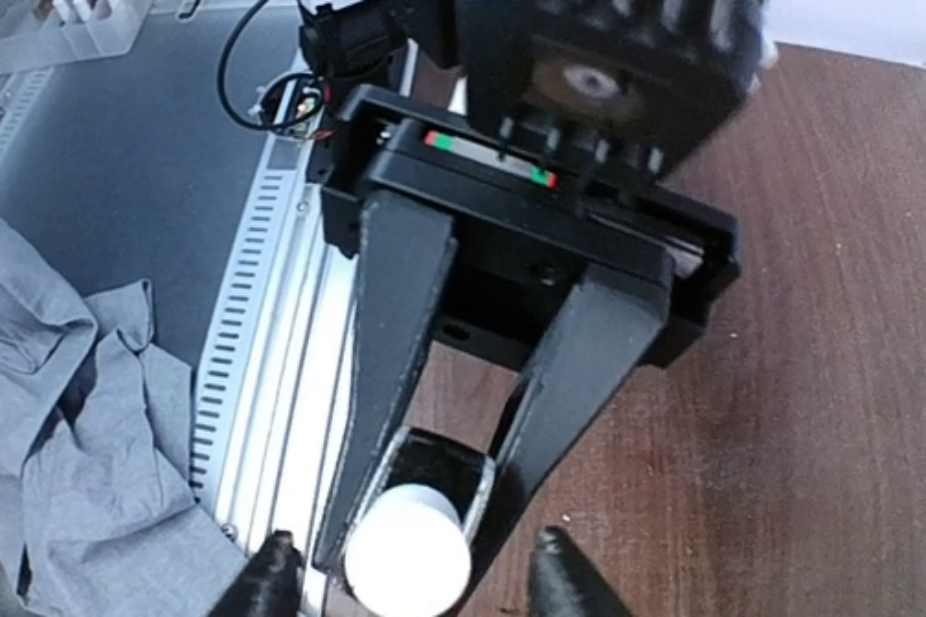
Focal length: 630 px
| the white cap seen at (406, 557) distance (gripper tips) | 26 millimeters |
